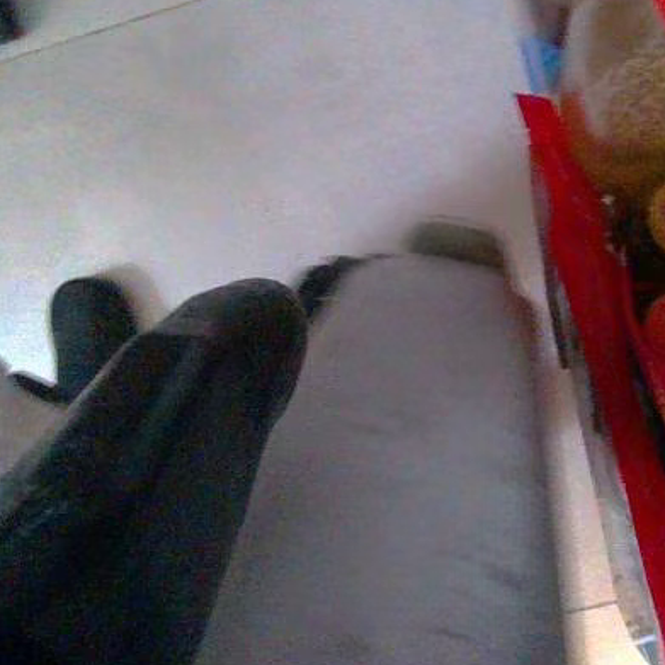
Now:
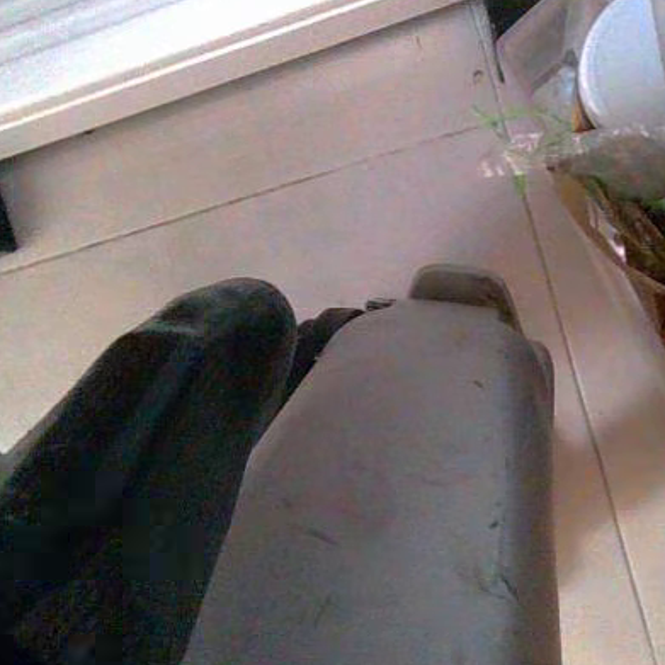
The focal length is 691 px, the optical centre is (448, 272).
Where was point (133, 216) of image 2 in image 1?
[139, 1]
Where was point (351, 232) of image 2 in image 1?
[342, 11]
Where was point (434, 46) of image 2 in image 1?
out of view
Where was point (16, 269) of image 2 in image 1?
[26, 53]
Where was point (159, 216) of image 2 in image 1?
[163, 0]
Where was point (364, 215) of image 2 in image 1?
out of view
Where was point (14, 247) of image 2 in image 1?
[24, 31]
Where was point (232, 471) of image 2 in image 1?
on the gripper
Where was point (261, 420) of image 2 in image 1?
on the gripper
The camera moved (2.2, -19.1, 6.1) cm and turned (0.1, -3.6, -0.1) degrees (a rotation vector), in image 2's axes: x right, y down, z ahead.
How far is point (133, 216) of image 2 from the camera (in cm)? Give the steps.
Same point in image 1: (139, 1)
Lens distortion: small
With the camera's turn undone = (139, 1) rotated by (-0.1, 3.6, 0.1) degrees = (190, 9)
Shift in y = 9 - 216 = -207 px
Pixels from centre = 9 - 272 = -263 px
Depth = (focal length * move down - pixels from centre * move ahead) / shift = (691 * (-19.1) - (-263) * 6.1) / (-207) = (-13198.1 - (-1604.3)) / (-207) = -11593.8 / (-207) = 56.0 cm
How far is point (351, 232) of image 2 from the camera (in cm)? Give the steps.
Same point in image 1: (342, 11)
Lens distortion: small
With the camera's turn undone = (342, 11) rotated by (-0.1, 3.6, 0.1) degrees = (387, 14)
Shift in y = 14 - 232 = -218 px
Pixels from centre = 14 - 272 = -258 px
Depth = (focal length * move down - pixels from centre * move ahead) / shift = (691 * (-19.1) - (-258) * 6.1) / (-218) = (-13198.1 - (-1573.8)) / (-218) = -11624.3 / (-218) = 53.3 cm
